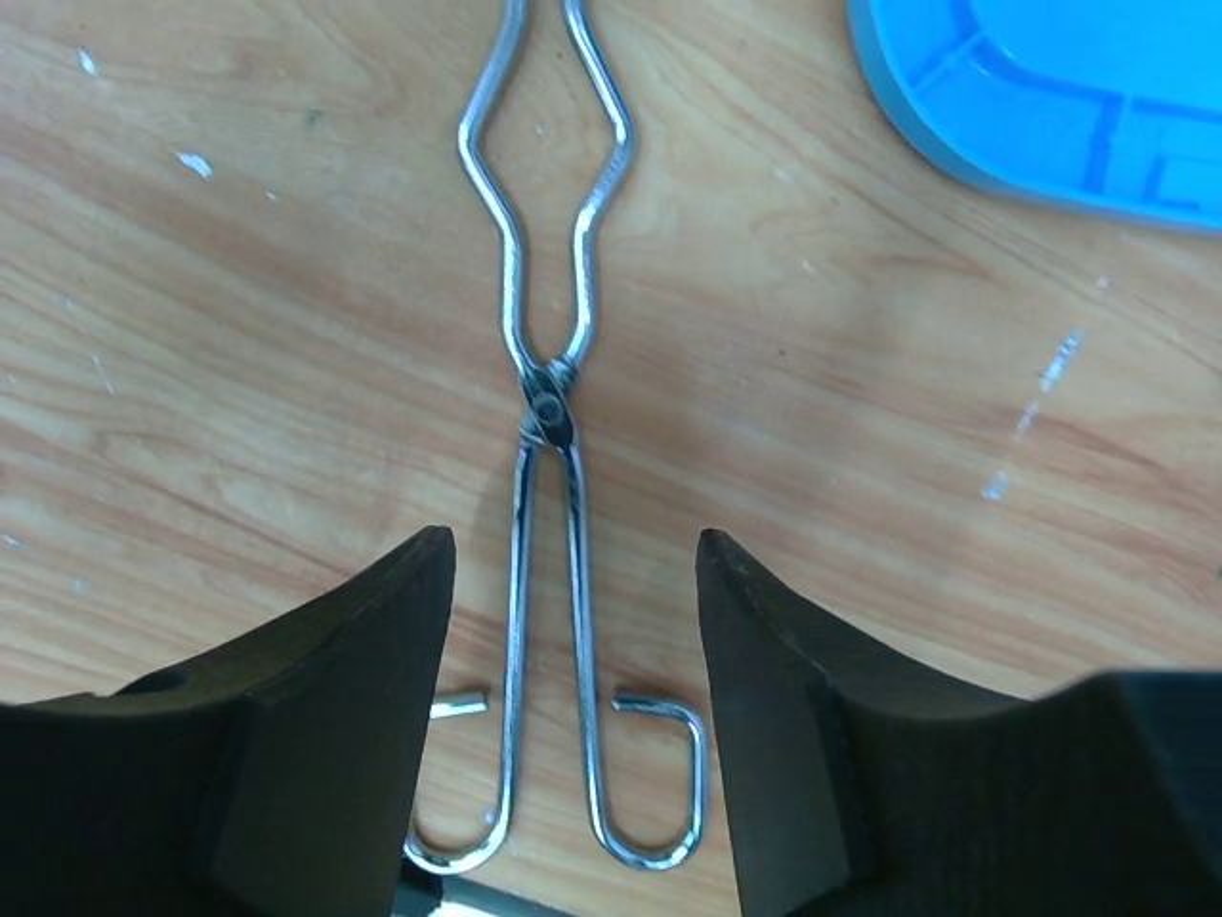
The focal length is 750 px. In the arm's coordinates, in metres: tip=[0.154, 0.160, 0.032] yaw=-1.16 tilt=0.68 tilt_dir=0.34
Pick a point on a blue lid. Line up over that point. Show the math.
Blue lid: pixel (1072, 104)
Spot straight below the gripper: (572, 524)
Gap right in the image ≈ 0.101 m
Gap up in the image ≈ 0.090 m
Image right, in the arm's axes = (cos(yaw), sin(yaw)) = (cos(-1.16), sin(-1.16)) = (0.399, -0.917)
Image up, in the arm's axes = (-sin(yaw), cos(yaw)) = (0.917, 0.399)
Move = gap right * image right + gap up * image up = 0.101 * (0.399, -0.917) + 0.090 * (0.917, 0.399) = (0.123, -0.057) m
New position = tip + move = (0.154, 0.160) + (0.123, -0.057) = (0.277, 0.103) m
Length of the move = sqrt(0.123^2 + (-0.057)^2) = 0.136 m
Lined up to begin with (within 0.02 m)? 0.136 >= 0.02, so no
